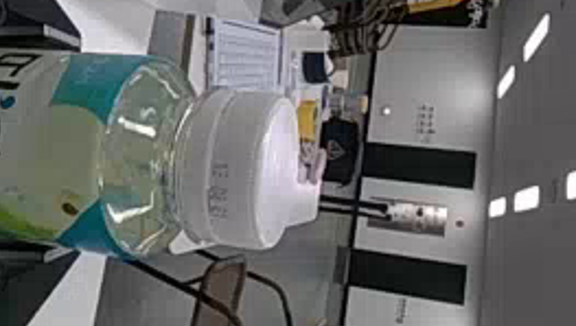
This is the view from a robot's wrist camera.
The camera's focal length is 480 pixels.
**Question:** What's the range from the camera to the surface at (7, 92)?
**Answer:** 11.9 cm

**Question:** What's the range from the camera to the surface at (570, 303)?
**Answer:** 453.9 cm

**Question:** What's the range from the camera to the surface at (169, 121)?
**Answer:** 12.3 cm

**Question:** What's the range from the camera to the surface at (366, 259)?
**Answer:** 837.4 cm

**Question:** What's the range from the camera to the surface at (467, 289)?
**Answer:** 803.0 cm

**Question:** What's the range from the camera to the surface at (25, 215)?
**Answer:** 12.0 cm

